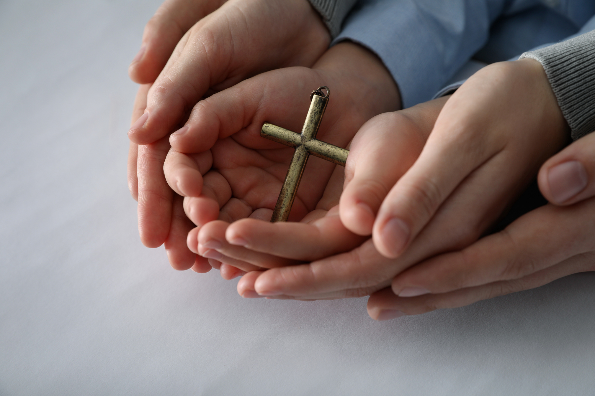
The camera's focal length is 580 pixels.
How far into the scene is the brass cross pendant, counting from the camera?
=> 26.6 cm
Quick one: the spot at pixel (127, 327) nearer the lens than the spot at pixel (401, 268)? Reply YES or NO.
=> NO
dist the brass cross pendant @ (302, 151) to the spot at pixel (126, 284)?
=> 11.1 cm
